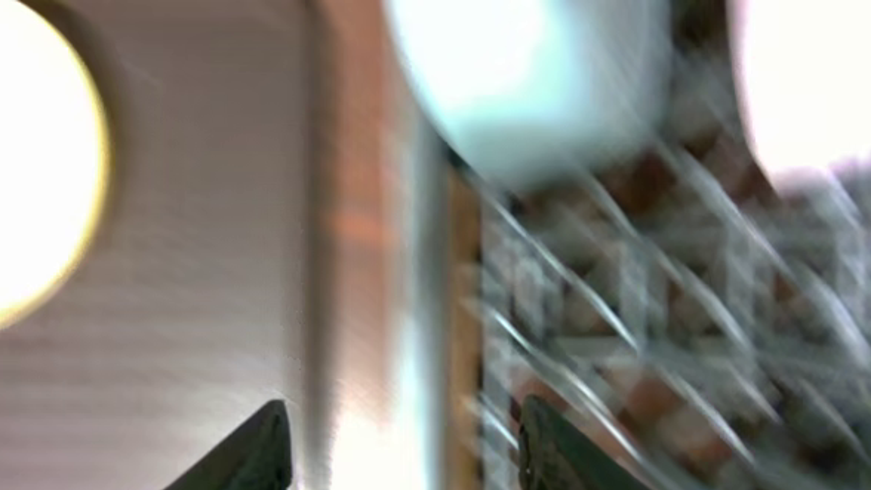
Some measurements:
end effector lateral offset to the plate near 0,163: Left: 8.4 in
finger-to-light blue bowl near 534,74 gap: 4.4 in
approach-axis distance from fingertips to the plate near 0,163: 7.2 in
